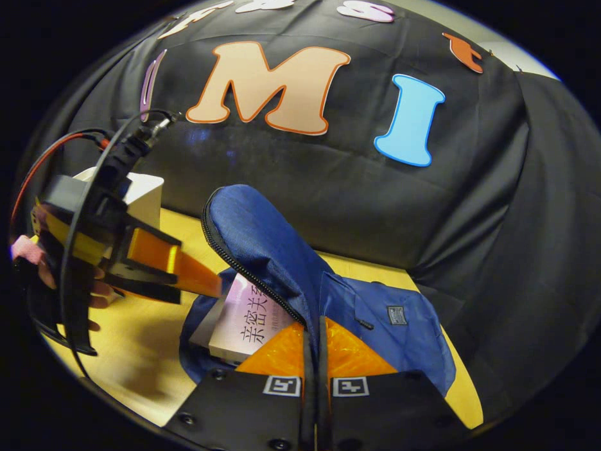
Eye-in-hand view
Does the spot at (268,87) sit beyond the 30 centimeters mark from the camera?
Yes.
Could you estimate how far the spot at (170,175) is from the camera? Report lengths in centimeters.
54.1 centimeters.
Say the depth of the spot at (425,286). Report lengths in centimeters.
62.1 centimeters.
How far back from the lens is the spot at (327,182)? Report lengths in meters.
0.508 meters.
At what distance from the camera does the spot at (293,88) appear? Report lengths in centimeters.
39.9 centimeters.
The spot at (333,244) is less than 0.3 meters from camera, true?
No.
